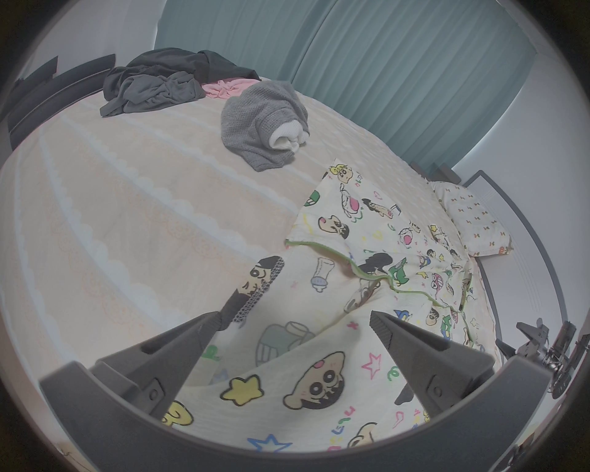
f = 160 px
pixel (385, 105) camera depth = 961 mm
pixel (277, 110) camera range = 181 mm
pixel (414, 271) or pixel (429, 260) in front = pixel (414, 271)
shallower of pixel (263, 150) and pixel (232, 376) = pixel (232, 376)
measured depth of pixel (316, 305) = 126 mm
